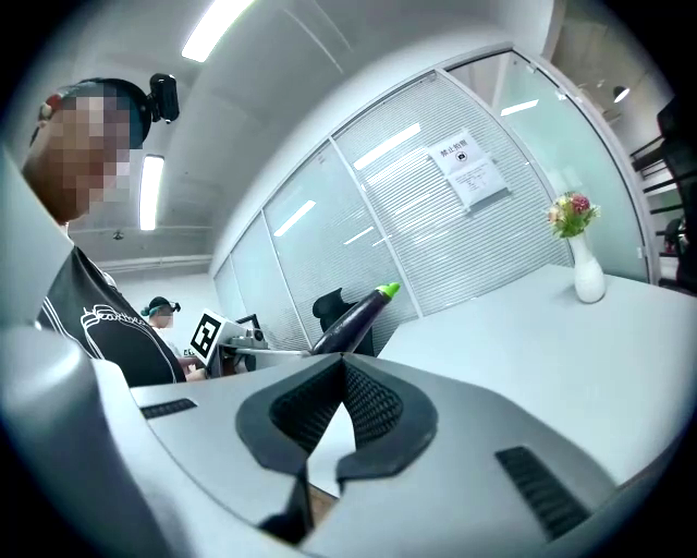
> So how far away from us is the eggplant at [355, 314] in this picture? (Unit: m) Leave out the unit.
0.19
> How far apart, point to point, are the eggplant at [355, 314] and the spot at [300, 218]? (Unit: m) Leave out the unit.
1.56
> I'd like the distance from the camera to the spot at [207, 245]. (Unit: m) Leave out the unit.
3.08
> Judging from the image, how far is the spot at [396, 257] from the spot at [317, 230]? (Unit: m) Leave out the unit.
0.76
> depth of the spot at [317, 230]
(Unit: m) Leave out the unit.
1.45
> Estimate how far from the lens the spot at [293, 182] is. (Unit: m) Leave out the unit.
1.56
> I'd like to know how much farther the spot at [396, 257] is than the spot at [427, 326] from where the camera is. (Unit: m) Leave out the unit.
0.27
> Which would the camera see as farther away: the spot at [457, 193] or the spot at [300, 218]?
spot at [300, 218]
